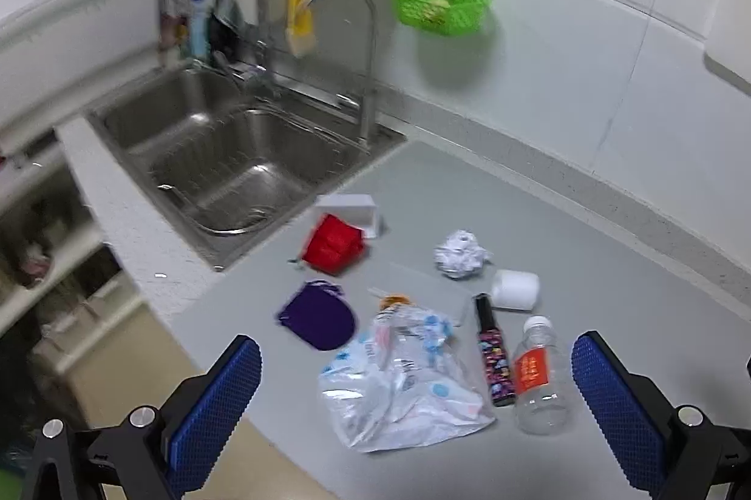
Which should you avoid if you want the smaller object, the crumpled plastic bag @ (402, 387) or the paper ball @ (461, 253)? Format: JSON
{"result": "the crumpled plastic bag"}
To set a block down between the dark patterned tube @ (493, 357) and the red pouch @ (333, 244) in the image, which side of the dark patterned tube @ (493, 357) should it go on, left or right? Format: JSON
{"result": "left"}
For the part of the steel sink @ (232, 156) to be kept by the crop, which half of the frame should be trimmed off, left or right? Format: JSON
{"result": "right"}
If I'm facing the camera, should I look to my right or left of the paper ball @ (461, 253) to find the purple pouch @ (317, 320)? Format: JSON
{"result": "right"}
